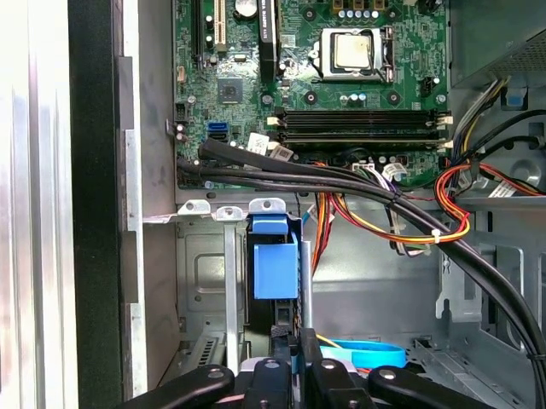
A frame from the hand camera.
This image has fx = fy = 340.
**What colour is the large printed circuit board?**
Green

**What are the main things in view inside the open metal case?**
Circuit board, processor, memory modules, cables, blue plastic parts, black gripper

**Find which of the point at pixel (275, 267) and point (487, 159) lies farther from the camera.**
point (487, 159)

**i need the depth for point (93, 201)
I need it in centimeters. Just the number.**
14.0

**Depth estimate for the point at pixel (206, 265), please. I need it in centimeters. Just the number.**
31.0

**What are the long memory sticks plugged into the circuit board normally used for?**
Holding data temporarily while the computer runs

